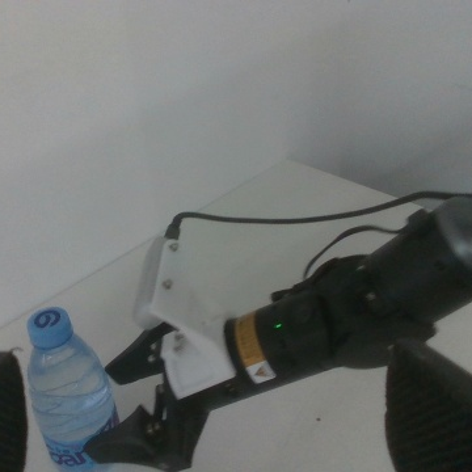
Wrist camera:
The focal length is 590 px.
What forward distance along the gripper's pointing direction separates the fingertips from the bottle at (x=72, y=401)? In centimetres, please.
28.3cm.

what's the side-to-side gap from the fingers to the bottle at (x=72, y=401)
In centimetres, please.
I'd say 9.3cm to the left.

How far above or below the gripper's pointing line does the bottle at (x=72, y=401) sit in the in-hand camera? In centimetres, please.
You need 21.2cm down.

